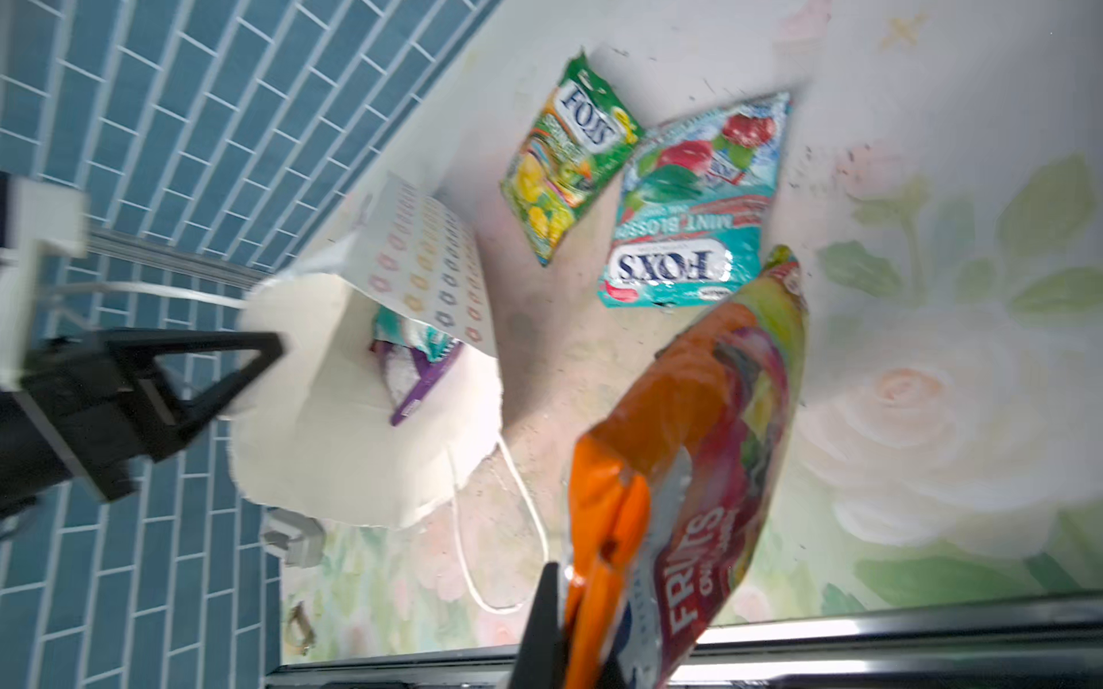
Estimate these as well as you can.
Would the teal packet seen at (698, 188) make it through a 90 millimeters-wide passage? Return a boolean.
False

